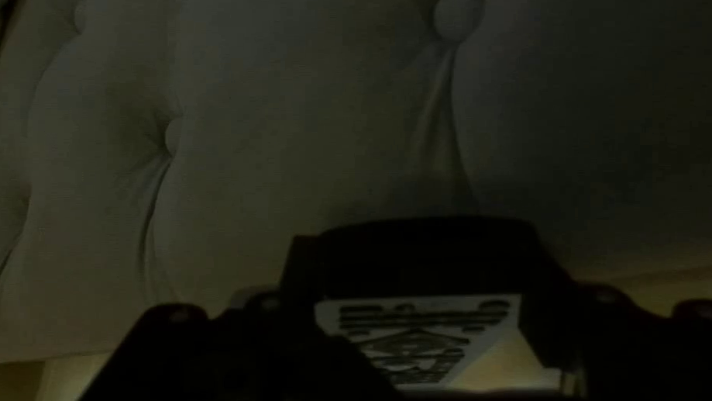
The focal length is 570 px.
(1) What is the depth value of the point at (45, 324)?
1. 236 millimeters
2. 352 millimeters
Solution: 2.
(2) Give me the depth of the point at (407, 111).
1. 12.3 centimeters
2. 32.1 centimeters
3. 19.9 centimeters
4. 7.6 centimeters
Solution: 3.
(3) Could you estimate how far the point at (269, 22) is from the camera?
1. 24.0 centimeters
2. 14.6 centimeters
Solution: 1.
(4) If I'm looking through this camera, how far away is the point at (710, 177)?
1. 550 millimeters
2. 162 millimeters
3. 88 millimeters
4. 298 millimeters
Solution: 2.
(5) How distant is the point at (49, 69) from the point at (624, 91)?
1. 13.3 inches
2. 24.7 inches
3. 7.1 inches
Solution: 1.
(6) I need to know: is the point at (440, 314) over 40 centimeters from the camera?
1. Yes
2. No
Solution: 2.
